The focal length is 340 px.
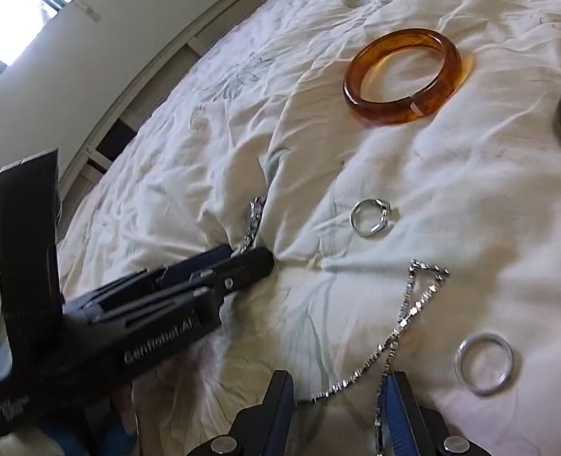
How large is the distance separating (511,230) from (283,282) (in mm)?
105

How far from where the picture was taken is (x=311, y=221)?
0.564ft

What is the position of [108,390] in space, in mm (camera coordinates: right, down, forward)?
(-69, 58, 108)

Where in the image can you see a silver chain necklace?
(400, 326)

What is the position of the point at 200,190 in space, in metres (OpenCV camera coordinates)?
(-0.058, -0.028, 0.240)

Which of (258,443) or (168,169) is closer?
(258,443)

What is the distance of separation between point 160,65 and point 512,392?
1568mm

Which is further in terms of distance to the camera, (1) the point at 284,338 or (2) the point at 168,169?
(2) the point at 168,169

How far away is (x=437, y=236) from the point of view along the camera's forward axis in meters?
0.118

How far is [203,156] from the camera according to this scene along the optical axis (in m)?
0.279

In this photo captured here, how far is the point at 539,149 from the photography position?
0.353ft

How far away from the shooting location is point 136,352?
11.7cm

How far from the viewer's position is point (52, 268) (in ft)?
0.374

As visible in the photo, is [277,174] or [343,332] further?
[277,174]

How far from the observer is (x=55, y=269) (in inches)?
4.56

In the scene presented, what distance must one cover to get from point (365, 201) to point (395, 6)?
0.576 feet

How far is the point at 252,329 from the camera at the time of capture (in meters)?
0.156

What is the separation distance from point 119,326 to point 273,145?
13.7 cm
